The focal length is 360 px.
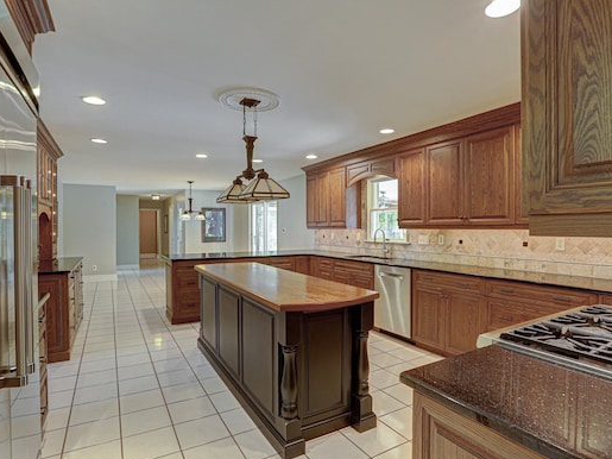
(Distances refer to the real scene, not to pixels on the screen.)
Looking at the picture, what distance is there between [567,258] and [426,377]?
2.92 m

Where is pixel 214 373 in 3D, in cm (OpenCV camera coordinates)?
(-82, 129, 320)

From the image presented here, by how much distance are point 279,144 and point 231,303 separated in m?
2.45

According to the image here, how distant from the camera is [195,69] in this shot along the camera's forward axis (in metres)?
2.46

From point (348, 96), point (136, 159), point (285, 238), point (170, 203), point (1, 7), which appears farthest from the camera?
point (170, 203)

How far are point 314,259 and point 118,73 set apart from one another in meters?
3.82

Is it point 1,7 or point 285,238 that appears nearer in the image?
point 1,7

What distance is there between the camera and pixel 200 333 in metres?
4.00

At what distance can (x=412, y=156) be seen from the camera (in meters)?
4.31

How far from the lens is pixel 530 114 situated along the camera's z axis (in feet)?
3.13

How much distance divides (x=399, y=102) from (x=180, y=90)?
1.82 metres

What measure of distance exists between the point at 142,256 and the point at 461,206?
13456 mm

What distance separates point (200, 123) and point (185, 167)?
287 cm

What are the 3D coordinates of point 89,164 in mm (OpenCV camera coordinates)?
(-3592, -1074, 6021)

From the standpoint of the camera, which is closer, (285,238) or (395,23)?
(395,23)

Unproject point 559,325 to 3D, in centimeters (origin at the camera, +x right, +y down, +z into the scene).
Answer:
(99, 38, 139)

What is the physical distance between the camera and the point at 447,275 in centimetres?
350

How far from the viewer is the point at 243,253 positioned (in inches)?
227

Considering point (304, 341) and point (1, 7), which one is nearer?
point (1, 7)

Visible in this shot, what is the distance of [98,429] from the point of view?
2.33m

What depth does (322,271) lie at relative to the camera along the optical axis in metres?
5.47

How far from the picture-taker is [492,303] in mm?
3093

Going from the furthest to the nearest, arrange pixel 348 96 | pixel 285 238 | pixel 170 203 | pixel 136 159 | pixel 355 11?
pixel 170 203 → pixel 285 238 → pixel 136 159 → pixel 348 96 → pixel 355 11
